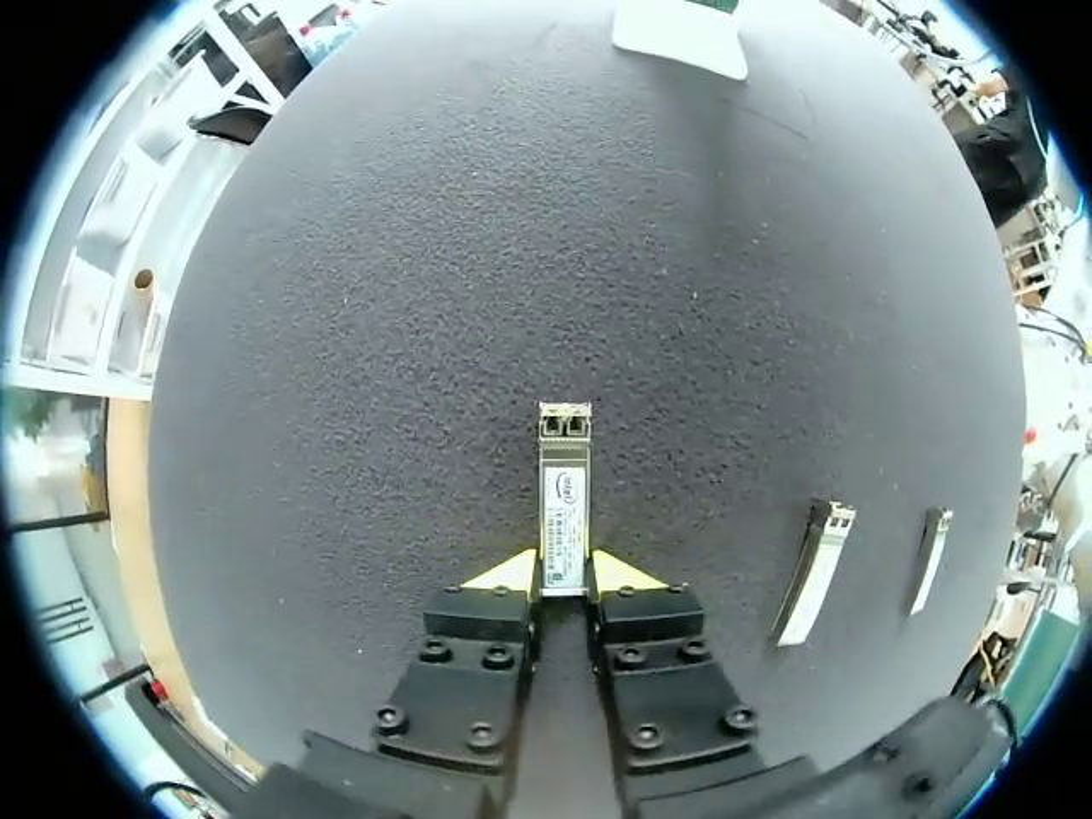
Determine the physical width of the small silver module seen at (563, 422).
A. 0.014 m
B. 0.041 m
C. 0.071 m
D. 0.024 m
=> A
